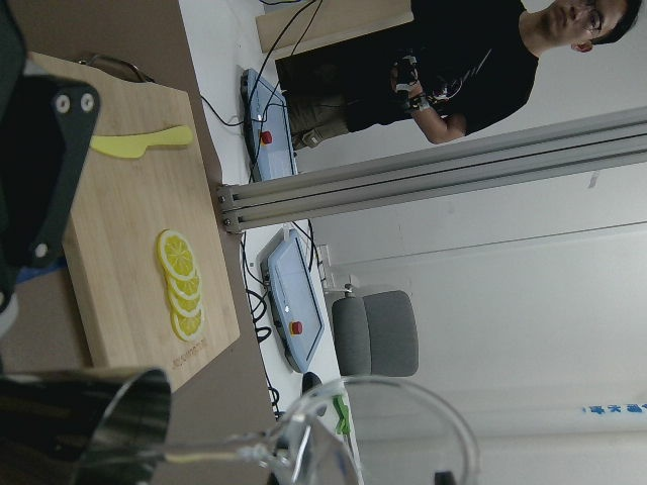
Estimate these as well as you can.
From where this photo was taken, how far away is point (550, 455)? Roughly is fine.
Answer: 7 feet.
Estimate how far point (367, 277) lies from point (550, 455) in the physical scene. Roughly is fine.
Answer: 4 feet.
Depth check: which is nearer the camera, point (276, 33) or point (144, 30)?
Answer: Point (144, 30).
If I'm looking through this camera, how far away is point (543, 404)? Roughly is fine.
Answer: 8 feet.
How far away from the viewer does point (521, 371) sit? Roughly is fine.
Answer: 8 feet.
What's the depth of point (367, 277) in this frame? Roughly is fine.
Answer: 9 feet.
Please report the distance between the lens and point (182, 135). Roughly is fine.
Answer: 2 feet.
